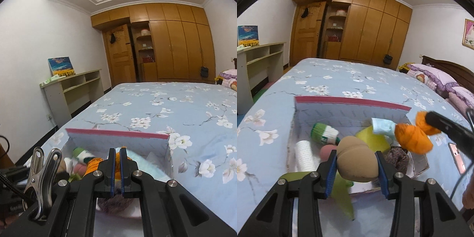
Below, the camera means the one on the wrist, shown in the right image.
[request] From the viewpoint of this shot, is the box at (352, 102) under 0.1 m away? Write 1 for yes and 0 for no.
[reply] 0
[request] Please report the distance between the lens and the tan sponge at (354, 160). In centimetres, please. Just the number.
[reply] 9.1
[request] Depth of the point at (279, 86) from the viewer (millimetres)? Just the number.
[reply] 431
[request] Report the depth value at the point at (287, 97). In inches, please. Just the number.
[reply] 14.2
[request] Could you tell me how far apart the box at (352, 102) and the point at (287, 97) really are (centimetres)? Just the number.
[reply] 28.2
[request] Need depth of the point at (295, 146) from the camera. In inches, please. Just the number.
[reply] 7.3
